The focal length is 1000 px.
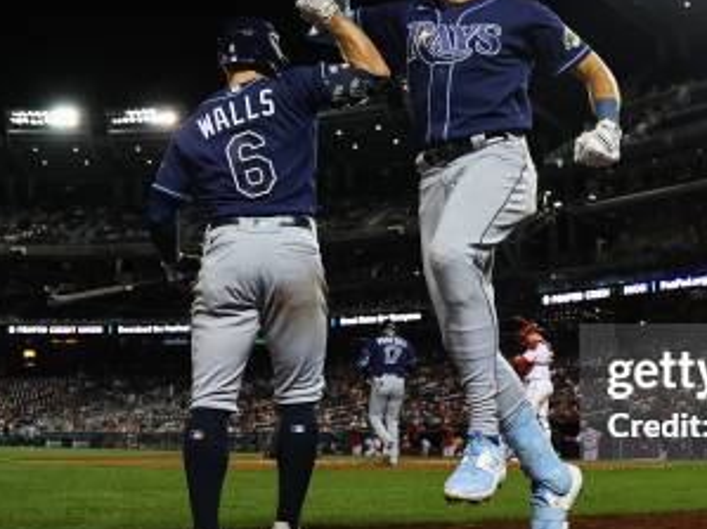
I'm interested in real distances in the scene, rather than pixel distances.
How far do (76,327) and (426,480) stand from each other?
126 ft

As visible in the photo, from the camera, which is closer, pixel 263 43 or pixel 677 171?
pixel 263 43

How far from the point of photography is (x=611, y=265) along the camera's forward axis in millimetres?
35715

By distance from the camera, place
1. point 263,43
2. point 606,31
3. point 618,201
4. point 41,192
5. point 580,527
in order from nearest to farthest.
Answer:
point 263,43
point 580,527
point 618,201
point 606,31
point 41,192

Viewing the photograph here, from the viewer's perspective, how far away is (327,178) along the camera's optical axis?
165 feet

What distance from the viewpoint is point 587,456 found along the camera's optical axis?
24.7 m

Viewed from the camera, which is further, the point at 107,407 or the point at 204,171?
the point at 107,407

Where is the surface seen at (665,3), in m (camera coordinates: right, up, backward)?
(12.83, 10.76, -39.76)

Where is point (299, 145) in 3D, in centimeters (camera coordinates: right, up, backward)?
(-24, 54, -451)

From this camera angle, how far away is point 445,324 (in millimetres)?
4012

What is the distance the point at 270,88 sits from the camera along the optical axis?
4515 millimetres

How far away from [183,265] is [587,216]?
118 ft

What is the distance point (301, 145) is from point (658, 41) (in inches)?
1631

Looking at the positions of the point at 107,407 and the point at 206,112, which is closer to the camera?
the point at 206,112

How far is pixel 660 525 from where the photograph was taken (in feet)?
19.9

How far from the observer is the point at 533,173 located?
4.14 metres

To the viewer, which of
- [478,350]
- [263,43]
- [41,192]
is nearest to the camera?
[478,350]

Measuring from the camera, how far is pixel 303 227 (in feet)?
14.6

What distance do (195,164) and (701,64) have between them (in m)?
39.8

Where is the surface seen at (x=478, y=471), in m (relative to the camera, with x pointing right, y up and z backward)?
(0.49, -0.81, -3.91)

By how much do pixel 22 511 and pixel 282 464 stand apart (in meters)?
3.44

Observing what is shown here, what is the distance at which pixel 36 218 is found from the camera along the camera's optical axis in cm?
5197

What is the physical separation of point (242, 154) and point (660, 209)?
117 feet
